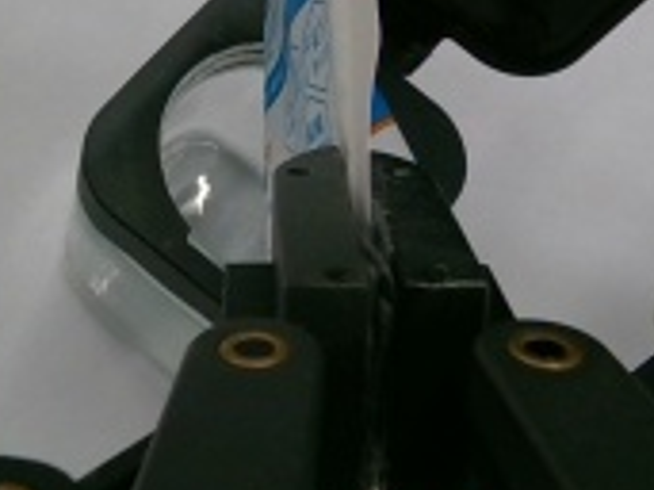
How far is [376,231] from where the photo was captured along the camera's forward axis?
0.096 m

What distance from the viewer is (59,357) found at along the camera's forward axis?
0.230 m

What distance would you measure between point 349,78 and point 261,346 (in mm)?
46

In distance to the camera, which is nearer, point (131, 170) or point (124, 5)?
point (131, 170)

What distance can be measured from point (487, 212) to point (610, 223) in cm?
5.0

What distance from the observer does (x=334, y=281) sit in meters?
0.084

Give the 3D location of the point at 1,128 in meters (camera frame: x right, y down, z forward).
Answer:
(-0.099, -0.036, 0.244)

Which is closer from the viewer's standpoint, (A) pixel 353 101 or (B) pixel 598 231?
(A) pixel 353 101

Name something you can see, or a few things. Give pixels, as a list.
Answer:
- open container (193, 158)

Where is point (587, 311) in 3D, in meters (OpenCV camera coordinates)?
(0.089, 0.023, 0.296)

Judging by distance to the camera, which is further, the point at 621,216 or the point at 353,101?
the point at 621,216

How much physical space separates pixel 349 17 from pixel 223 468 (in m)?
0.067

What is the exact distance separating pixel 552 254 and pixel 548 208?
1.7 centimetres

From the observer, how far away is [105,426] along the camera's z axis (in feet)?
0.752

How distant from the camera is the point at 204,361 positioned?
0.074 m

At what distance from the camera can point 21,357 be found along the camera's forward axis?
22.7 cm

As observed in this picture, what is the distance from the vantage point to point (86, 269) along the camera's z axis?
0.772ft

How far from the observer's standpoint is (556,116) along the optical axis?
0.319 m
